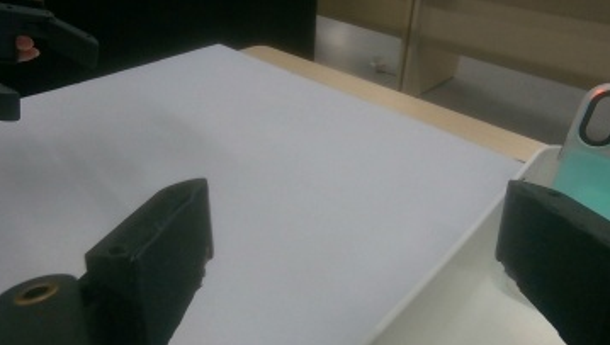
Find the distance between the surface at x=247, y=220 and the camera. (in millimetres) 320 millimetres.
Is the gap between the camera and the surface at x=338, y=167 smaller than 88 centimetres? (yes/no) Yes.
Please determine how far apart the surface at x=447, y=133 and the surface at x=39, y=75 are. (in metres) 0.99 metres.
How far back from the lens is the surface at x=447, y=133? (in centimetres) 43 centimetres.
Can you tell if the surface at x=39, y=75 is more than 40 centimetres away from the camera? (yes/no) Yes.
